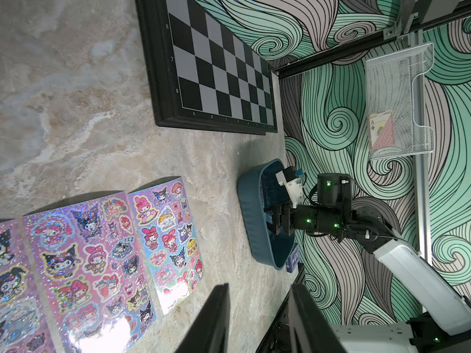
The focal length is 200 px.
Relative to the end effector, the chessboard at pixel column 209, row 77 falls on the left.
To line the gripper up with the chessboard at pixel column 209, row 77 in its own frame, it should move 0.086 m left and 0.081 m up.
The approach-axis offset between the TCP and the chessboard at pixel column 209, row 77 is 0.313 m.
